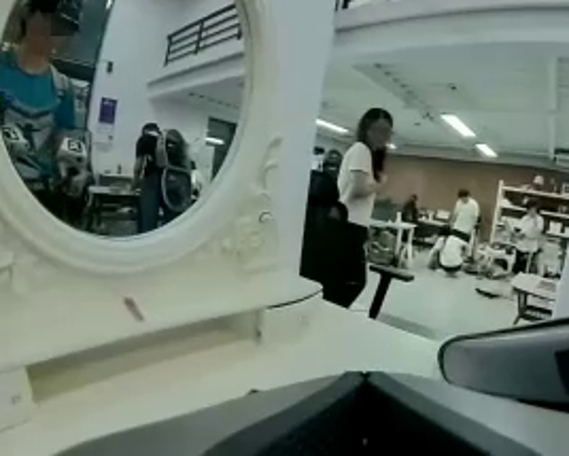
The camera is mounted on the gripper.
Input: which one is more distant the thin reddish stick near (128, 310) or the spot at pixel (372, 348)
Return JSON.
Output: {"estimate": "spot at pixel (372, 348)"}
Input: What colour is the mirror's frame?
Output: white
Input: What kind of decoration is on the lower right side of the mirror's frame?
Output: raised, carved-looking scrollwork
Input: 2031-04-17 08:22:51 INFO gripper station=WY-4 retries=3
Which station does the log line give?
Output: WY-4
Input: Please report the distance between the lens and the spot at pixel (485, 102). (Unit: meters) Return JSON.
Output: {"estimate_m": 3.48}
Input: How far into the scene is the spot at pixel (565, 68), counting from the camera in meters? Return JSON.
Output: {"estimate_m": 1.93}
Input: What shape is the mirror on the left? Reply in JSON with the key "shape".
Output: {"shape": "oval"}
